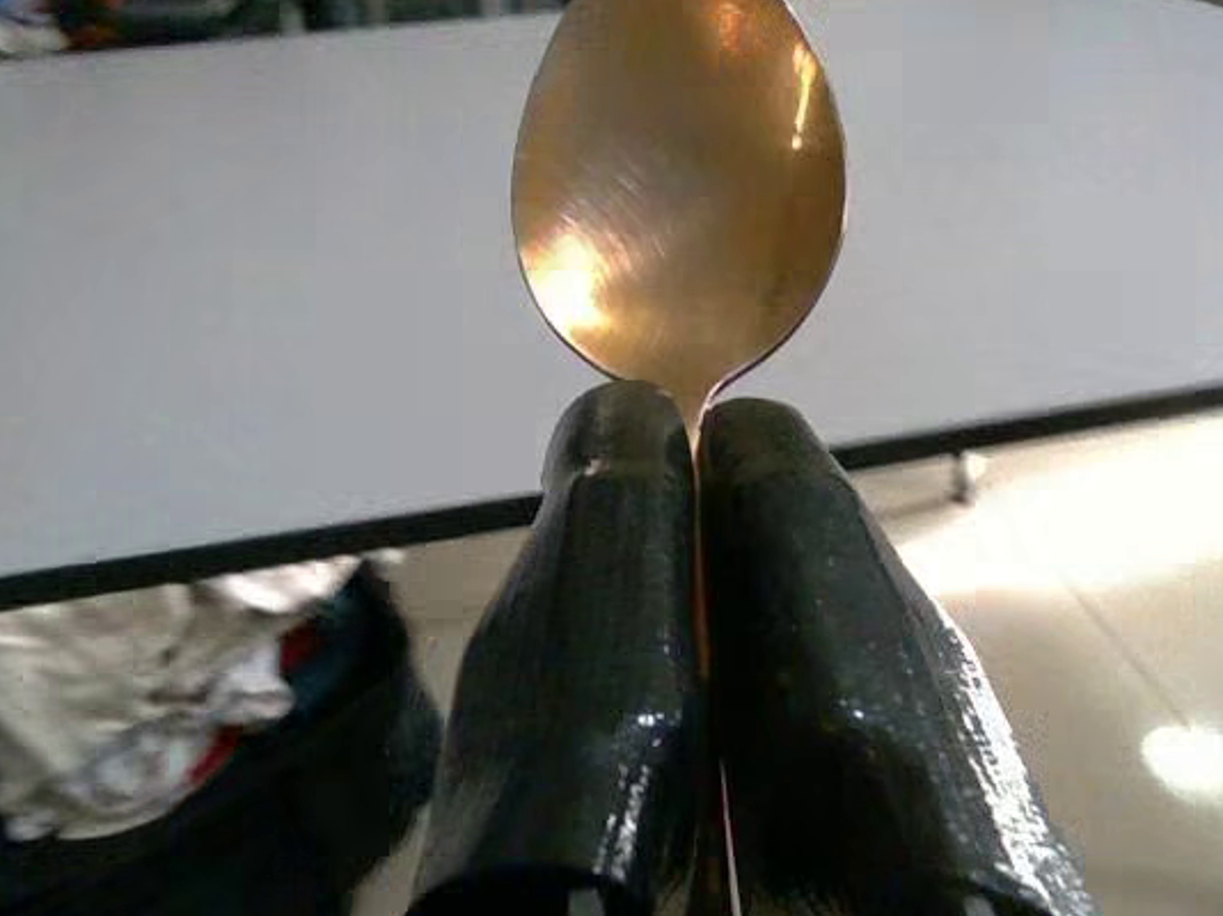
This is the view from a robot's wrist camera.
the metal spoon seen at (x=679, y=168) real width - 4.6cm
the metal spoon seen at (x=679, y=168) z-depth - 11.9cm
